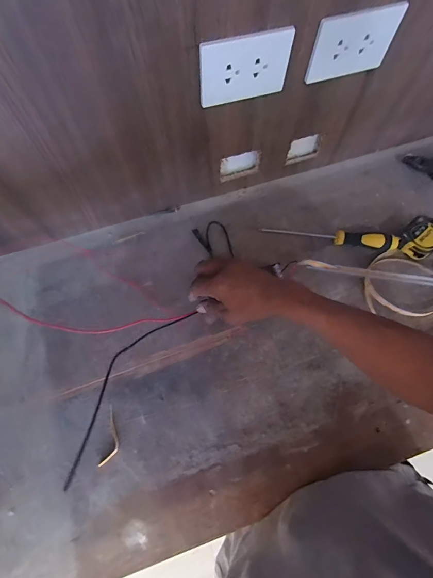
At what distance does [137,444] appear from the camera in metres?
0.463

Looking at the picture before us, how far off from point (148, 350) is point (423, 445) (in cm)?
45.2

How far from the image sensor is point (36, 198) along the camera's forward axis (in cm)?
48.5

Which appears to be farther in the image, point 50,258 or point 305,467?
point 50,258

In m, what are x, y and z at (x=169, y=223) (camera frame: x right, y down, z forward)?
(-0.092, -0.128, 0.595)

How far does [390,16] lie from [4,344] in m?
0.746

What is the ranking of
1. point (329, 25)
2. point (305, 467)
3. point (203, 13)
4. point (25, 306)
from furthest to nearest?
point (25, 306) > point (305, 467) > point (329, 25) > point (203, 13)

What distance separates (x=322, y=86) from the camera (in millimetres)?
466

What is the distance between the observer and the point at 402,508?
0.291 m

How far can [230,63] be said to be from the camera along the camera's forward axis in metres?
0.384

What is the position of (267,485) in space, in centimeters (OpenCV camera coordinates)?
(7.4, 28.3, 44.1)

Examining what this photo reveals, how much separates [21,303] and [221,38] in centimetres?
50.2

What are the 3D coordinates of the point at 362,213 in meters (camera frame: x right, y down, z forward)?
(0.293, -0.152, 0.617)

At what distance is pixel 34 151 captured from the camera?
0.410m

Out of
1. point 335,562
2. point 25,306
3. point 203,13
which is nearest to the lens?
point 335,562

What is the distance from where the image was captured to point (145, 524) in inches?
16.87

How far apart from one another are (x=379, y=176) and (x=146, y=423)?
0.660 meters

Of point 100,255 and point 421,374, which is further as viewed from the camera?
point 100,255

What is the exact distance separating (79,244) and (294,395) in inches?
18.56

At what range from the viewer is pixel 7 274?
548 millimetres

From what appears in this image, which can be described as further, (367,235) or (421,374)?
(367,235)

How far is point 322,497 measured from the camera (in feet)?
1.289

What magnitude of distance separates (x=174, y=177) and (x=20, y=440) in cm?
49.4
